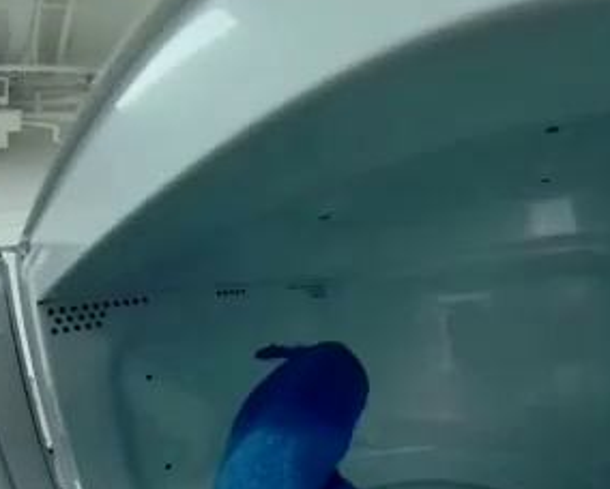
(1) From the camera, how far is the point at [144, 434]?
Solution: 0.157 m
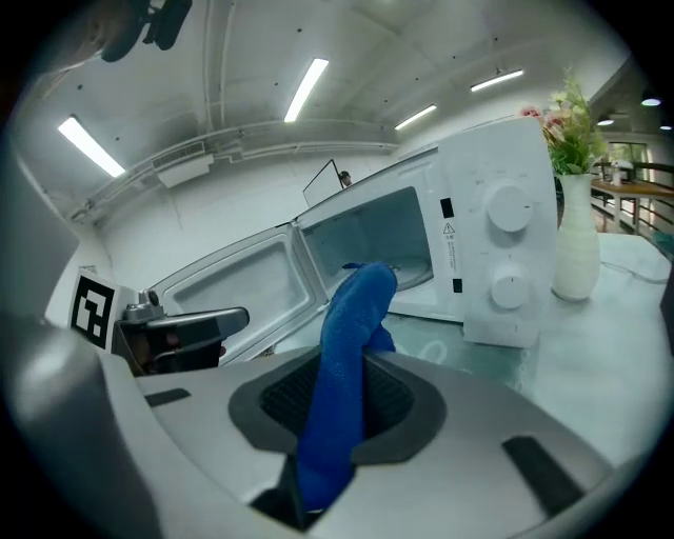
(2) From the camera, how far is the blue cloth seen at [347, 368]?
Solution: 0.086 m
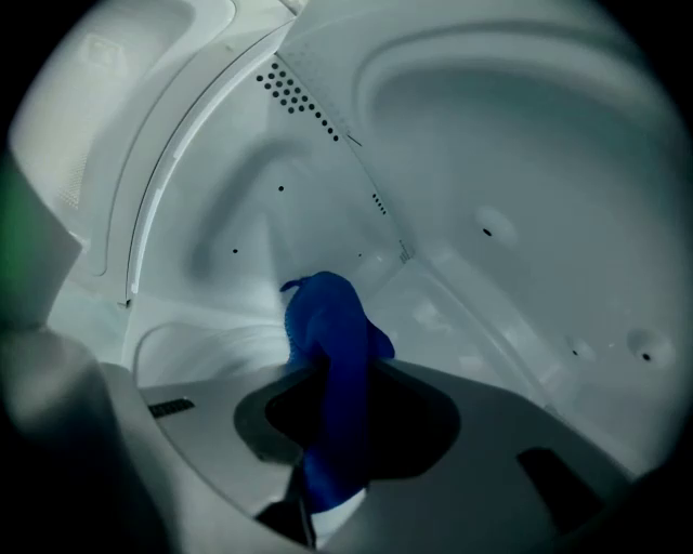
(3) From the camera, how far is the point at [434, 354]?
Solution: 0.197 m
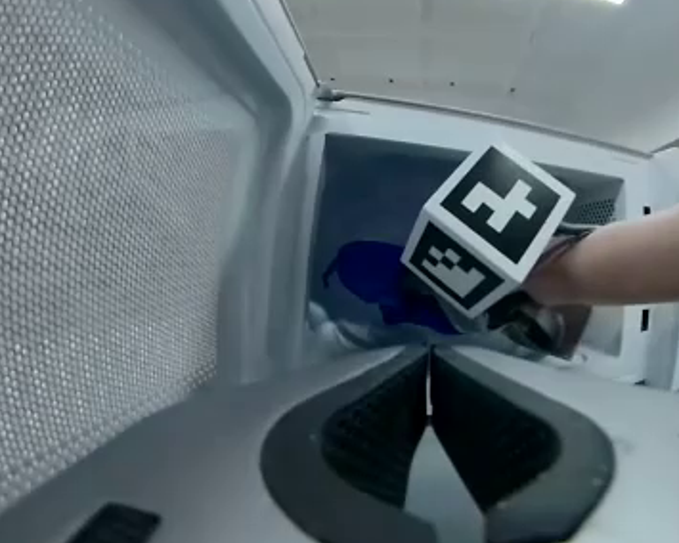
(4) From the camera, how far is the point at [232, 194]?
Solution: 0.135 m
